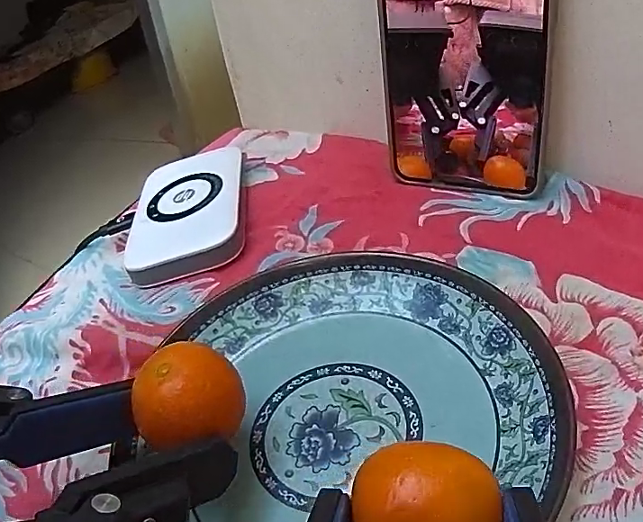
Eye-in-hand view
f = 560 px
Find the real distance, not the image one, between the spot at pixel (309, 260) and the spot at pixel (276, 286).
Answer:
1.6 cm.
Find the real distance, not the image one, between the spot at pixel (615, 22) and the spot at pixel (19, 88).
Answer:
286.7 cm.
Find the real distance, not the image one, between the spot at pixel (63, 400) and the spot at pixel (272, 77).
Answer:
24.2 cm.
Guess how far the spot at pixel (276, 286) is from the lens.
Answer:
21.9 cm.
